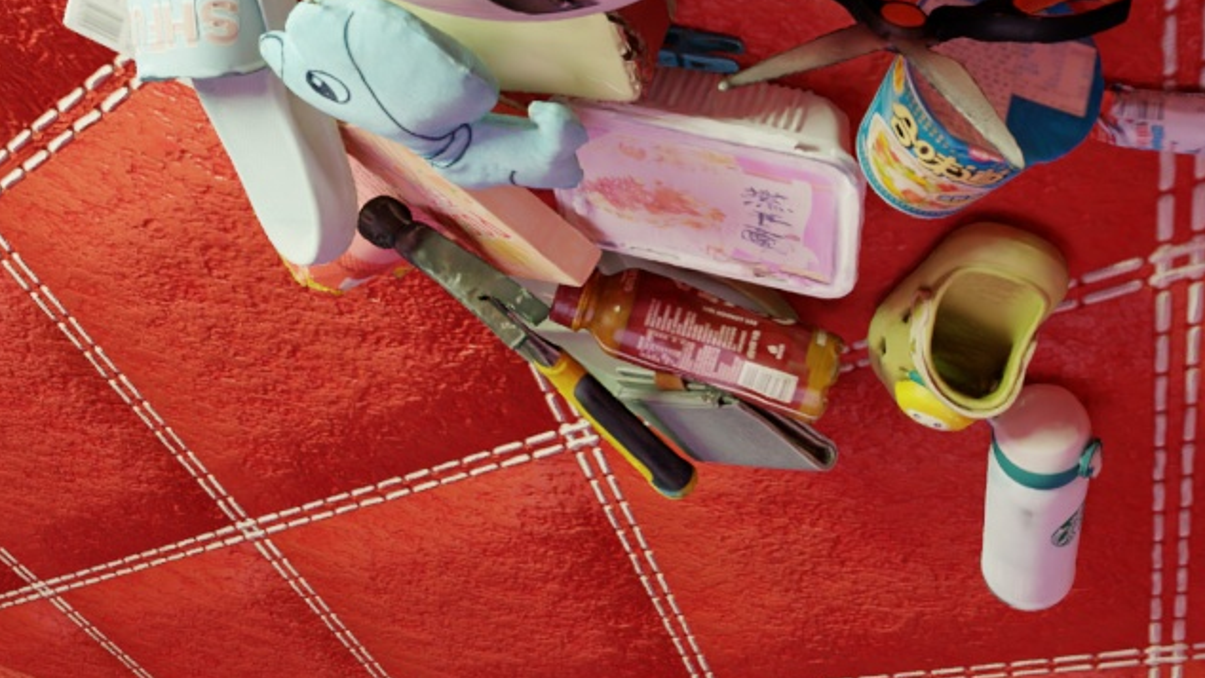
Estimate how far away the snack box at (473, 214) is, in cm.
97.3
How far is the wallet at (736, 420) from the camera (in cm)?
114.8
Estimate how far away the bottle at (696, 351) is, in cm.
105.3
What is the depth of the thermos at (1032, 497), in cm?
115.5
